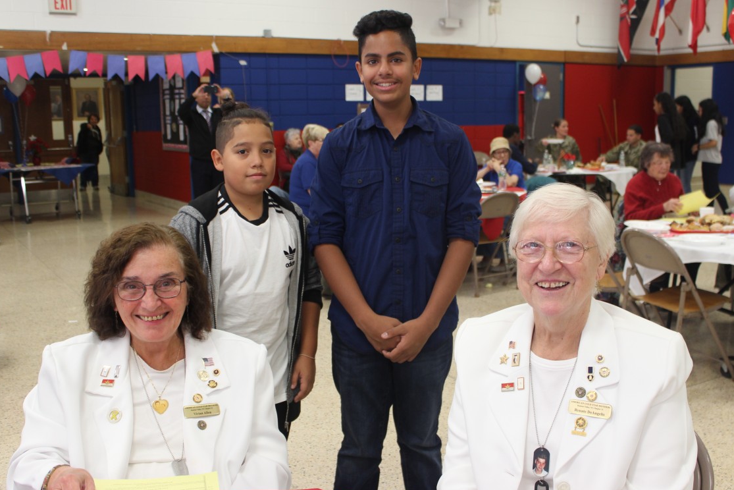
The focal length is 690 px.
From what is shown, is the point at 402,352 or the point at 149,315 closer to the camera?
the point at 149,315

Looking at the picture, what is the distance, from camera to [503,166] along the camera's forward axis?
22.3 ft

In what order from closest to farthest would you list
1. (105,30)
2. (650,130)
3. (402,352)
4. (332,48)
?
1. (402,352)
2. (105,30)
3. (332,48)
4. (650,130)

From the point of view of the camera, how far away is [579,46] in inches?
483

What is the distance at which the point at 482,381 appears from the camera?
157 centimetres

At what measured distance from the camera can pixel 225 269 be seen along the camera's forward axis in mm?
1933

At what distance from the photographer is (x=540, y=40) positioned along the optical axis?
1172cm

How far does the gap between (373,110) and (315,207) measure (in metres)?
0.34

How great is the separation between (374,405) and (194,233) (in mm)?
760

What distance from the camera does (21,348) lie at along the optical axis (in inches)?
178

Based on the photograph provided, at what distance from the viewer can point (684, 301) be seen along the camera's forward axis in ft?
12.4

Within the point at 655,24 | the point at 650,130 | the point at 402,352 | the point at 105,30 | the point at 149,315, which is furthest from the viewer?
the point at 650,130

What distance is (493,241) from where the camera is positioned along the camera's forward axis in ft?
19.7

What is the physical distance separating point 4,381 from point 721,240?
4.17 metres

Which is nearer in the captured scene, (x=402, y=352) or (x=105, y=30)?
(x=402, y=352)

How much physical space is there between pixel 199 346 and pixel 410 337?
1.99ft

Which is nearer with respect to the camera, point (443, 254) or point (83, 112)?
point (443, 254)

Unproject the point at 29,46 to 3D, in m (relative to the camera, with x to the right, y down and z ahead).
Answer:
(-3.75, -2.20, 7.64)

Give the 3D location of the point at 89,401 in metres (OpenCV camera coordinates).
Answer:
(-0.64, 0.36, 1.58)

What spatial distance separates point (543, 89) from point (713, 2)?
3727mm

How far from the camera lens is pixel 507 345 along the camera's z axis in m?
1.58

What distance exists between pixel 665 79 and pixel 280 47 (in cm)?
837

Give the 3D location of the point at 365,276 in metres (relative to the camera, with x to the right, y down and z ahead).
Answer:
(-0.01, 0.09, 2.07)
